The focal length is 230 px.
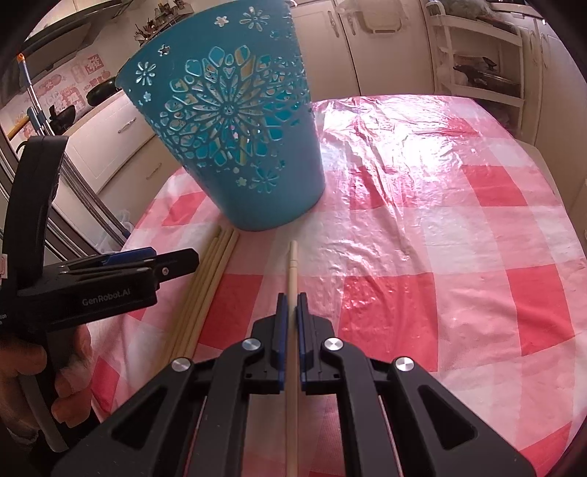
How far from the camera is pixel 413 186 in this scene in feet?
0.526

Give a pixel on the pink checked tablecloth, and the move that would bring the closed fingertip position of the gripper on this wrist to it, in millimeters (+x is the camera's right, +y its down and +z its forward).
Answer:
(421,257), offset (78, -30, -6)

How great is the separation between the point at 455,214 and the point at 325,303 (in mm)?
114

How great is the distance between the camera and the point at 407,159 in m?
0.183

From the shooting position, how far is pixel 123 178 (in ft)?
2.943

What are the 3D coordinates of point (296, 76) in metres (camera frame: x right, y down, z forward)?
(0.002, -0.102, 0.108)

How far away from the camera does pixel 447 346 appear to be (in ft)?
0.282

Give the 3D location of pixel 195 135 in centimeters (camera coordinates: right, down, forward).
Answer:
(-5.6, -6.3, 11.0)

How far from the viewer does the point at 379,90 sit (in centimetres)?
80.7

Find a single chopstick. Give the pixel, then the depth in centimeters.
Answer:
(292,267), 14.6 centimeters

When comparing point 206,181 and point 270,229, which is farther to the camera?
point 270,229

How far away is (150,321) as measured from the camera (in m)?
0.156

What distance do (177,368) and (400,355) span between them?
0.099 meters

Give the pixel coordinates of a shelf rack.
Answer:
(477,66)

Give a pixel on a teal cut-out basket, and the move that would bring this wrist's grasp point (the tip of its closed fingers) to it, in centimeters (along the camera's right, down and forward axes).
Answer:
[234, 139], offset (-3.5, -9.7, -1.3)

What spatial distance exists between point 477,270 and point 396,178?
4.05 inches

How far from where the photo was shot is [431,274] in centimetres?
11.4

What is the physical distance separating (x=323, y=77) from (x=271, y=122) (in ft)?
3.380

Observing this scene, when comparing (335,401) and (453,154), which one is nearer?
(335,401)

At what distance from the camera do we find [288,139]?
0.428 ft

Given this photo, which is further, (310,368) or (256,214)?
(256,214)
